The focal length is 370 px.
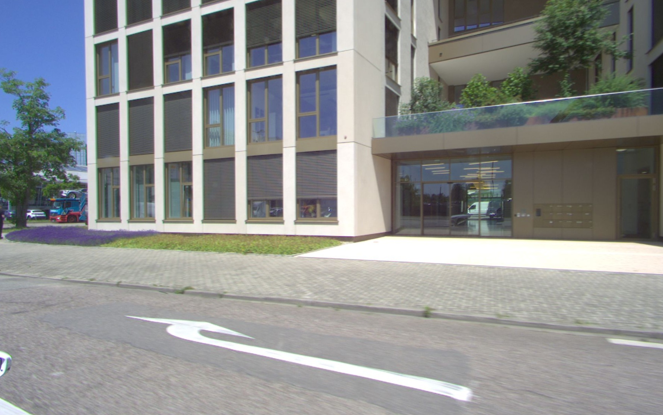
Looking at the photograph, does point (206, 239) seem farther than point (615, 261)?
Yes

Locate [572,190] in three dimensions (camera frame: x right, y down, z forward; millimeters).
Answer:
(10516, -719, 15849)

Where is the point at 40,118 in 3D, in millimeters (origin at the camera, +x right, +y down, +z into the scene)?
(-22792, -6670, 28910)

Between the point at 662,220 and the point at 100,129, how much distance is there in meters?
28.6

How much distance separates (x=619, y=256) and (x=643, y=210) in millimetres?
7928

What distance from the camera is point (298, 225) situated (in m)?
16.6

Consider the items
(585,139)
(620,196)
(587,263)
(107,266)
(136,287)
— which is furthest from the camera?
(620,196)

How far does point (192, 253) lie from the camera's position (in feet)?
41.2

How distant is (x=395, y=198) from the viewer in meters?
19.1

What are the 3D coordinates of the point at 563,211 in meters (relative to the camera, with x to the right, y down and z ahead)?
(10.19, 0.16, 15.99)

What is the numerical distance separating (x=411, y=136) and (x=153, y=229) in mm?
13692

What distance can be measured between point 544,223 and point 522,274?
943 cm

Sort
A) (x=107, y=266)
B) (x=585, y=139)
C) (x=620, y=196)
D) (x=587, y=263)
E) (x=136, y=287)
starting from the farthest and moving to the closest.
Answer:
(x=620, y=196), (x=585, y=139), (x=107, y=266), (x=587, y=263), (x=136, y=287)

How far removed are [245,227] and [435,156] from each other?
394 inches

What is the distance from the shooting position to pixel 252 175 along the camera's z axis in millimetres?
17795

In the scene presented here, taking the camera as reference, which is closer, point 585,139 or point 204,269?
point 204,269

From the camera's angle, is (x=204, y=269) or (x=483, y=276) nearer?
(x=483, y=276)

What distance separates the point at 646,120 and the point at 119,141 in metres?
25.1

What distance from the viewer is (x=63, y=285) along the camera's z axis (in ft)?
26.8

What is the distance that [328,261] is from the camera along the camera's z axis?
10639mm

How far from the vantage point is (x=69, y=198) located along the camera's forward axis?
1734 inches

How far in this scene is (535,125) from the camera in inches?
565

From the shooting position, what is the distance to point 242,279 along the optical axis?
8.37 m
